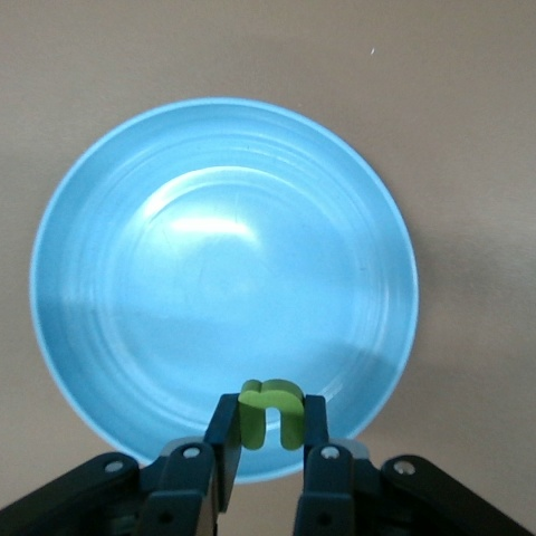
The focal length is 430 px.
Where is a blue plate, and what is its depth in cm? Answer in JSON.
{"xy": [221, 246], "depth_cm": 23.5}
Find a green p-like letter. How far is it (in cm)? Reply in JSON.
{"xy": [280, 395], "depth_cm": 14.5}
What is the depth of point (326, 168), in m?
0.218
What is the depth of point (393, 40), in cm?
22.5
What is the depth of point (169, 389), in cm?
24.4
